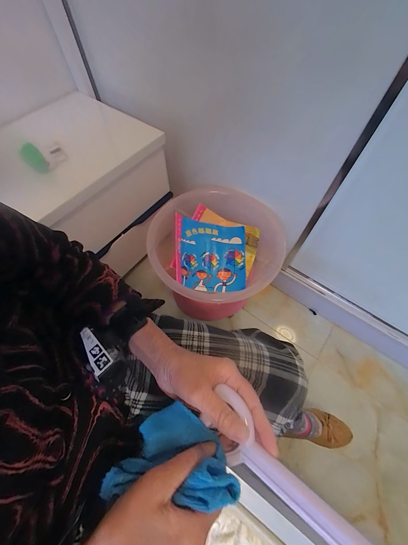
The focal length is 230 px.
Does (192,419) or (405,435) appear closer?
(192,419)

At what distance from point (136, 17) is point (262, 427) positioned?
0.809 meters

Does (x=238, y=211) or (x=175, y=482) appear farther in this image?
(x=238, y=211)

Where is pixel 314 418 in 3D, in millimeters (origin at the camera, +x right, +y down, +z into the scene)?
(278, 367, 585)

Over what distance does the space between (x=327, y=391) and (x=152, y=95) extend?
1.065 m

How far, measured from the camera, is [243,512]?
34.3 centimetres

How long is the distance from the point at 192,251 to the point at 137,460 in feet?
1.737

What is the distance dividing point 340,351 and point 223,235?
1.934 ft

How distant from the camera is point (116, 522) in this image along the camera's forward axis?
18.0cm

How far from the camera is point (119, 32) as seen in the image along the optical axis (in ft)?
1.928

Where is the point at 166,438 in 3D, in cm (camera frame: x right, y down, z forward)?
(-3.7, 16.6, 23.2)

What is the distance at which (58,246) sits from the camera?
312 millimetres

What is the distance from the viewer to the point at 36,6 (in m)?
0.611

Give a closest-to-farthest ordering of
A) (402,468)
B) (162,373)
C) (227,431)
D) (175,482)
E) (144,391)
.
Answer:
(175,482) < (227,431) < (162,373) < (144,391) < (402,468)

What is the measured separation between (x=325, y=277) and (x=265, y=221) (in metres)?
0.337

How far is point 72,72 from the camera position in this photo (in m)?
0.715

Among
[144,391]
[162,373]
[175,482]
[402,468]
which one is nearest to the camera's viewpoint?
[175,482]

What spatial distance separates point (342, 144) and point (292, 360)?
41.4cm

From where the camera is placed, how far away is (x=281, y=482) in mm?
206

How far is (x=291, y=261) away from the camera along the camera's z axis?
830mm

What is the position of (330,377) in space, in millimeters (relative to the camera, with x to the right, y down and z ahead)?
(432, 360, 794)

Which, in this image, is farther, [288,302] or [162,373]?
[288,302]

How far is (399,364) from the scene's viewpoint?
0.797 metres
